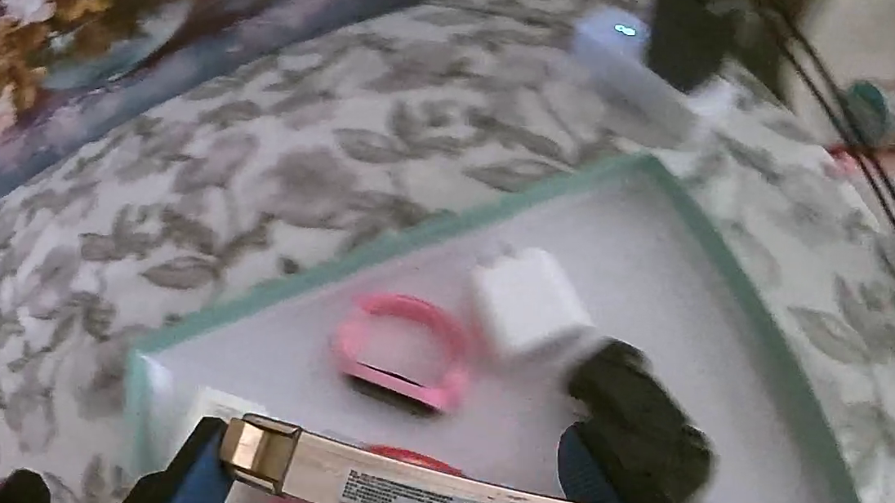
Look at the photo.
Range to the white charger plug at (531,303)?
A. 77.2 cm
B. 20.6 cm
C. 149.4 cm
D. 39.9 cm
B.
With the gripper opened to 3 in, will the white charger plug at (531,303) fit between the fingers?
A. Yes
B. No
A.
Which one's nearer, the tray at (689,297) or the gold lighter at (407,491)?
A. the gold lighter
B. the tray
A.
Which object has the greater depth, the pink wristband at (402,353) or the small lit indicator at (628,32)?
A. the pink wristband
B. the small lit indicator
B.
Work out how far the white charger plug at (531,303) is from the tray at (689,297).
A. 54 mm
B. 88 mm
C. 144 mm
B.
